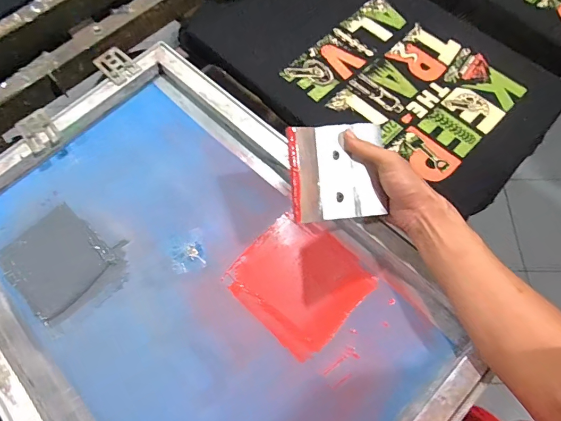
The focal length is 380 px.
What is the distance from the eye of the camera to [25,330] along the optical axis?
1.652ft

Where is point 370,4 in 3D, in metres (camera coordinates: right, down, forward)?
(0.183, -0.421, 0.793)

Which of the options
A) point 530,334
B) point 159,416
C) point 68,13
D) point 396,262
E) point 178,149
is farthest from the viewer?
point 68,13

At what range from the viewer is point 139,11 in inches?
28.32

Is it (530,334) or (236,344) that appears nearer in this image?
(530,334)

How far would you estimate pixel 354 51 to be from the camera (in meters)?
0.748

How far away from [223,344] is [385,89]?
0.524m

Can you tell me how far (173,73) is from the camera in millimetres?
656

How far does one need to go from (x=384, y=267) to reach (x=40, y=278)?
485 mm

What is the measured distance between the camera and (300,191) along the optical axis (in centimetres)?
44.1

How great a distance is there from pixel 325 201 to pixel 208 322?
0.741ft

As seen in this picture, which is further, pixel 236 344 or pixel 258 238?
pixel 258 238

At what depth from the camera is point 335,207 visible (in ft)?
1.492

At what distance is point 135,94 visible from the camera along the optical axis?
662 mm

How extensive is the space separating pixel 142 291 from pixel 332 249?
272 millimetres

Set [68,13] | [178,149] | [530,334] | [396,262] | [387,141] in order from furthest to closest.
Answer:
1. [68,13]
2. [387,141]
3. [178,149]
4. [396,262]
5. [530,334]

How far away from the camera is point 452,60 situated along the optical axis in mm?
734

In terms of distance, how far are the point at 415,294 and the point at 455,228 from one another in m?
0.111

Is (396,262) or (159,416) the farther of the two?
(396,262)

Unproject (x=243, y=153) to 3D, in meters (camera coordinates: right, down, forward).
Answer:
(-0.062, -0.093, 0.620)

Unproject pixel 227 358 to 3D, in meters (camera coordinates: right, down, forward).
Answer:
(-0.069, 0.192, 0.490)

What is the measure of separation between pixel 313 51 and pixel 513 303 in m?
0.557

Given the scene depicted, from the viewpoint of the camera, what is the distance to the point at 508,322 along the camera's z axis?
402 mm
